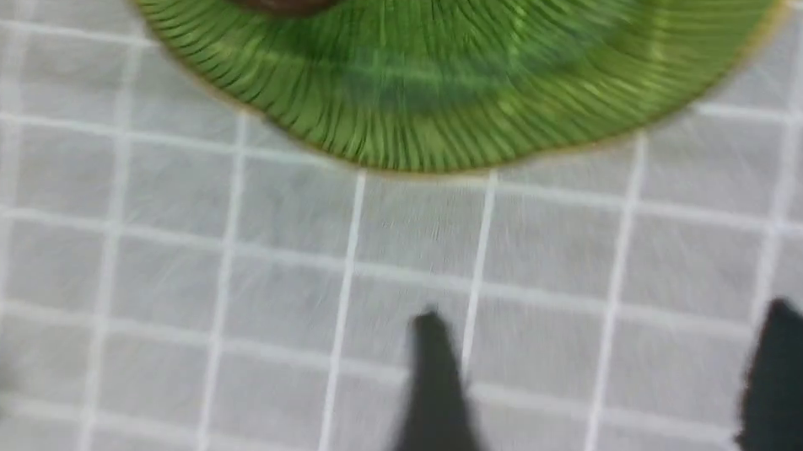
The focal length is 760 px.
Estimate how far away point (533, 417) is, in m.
0.283
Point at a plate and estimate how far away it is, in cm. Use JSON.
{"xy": [518, 40], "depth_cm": 27.6}
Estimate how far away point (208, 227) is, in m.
0.302
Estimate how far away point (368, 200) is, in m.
0.290
